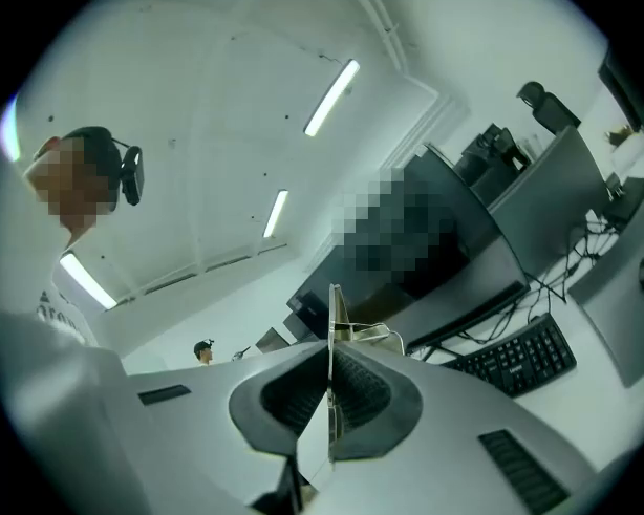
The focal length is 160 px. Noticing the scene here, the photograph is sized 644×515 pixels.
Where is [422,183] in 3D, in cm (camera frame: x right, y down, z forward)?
(16.8, -12.7, 22.6)

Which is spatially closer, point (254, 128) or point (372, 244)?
point (372, 244)

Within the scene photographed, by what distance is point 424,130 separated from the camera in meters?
2.196

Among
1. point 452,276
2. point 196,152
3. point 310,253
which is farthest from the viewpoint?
point 310,253

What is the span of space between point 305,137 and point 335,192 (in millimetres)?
1422

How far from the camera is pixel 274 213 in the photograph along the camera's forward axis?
2.909 meters

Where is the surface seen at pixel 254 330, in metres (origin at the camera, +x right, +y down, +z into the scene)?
(-1.481, 1.583, 3.122)

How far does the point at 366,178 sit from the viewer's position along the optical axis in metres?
3.192

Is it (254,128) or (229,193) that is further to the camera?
(229,193)

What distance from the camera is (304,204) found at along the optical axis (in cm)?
422.5

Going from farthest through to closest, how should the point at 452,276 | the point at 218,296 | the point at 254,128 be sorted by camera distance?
the point at 218,296
the point at 254,128
the point at 452,276

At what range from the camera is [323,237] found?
4.356 meters

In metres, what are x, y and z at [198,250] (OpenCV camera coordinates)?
(-2.439, -0.158, 2.717)

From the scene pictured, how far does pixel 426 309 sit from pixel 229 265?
14.482ft

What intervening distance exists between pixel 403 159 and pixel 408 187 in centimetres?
337.8

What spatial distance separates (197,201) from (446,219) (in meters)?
2.928

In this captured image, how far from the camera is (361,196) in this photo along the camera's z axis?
3.051 m

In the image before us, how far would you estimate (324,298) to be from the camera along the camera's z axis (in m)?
0.453

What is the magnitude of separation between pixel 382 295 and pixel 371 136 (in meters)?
3.668

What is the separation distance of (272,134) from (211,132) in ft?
3.130

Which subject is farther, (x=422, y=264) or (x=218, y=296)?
(x=218, y=296)

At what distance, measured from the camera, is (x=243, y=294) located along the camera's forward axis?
3.549 metres

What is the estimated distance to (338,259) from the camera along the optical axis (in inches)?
14.79
